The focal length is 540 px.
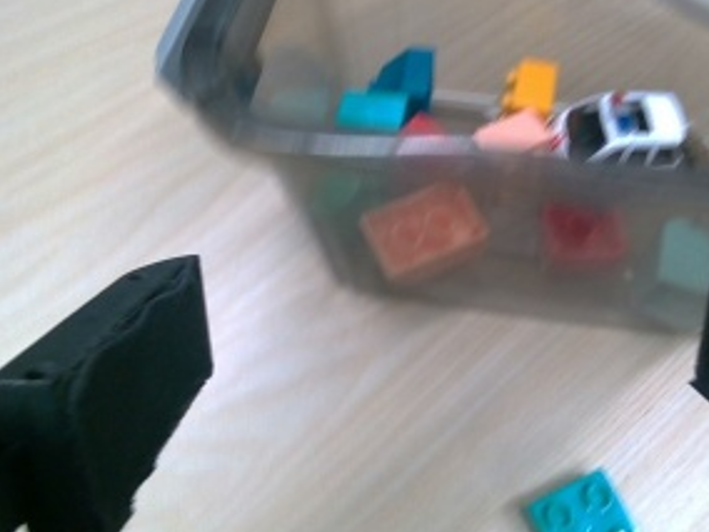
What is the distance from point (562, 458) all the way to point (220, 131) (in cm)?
17.9

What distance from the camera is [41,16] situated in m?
0.361

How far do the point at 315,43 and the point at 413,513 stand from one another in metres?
0.195

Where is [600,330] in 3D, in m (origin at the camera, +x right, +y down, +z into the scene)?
(0.111, 0.029, 0.235)

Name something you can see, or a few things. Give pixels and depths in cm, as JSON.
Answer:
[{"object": "teal brick", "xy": [585, 513], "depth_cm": 18.7}, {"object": "bin wall", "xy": [250, 128], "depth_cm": 13.7}]

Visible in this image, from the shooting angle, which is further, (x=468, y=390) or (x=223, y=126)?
(x=468, y=390)

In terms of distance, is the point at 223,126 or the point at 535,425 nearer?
the point at 223,126

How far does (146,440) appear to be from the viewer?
76 millimetres

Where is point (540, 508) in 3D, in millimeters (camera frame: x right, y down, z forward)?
(67, 87, 190)

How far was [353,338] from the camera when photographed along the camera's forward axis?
24.5 cm

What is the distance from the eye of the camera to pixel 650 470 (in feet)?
0.683

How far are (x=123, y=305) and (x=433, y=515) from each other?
0.565 ft

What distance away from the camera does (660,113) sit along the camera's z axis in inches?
9.23

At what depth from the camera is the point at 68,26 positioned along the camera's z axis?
1.166ft

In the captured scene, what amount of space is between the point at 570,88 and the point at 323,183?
0.203 m

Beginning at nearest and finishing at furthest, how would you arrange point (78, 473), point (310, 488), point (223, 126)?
point (78, 473), point (223, 126), point (310, 488)

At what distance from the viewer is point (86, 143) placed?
0.309 metres

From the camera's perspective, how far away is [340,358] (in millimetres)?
241
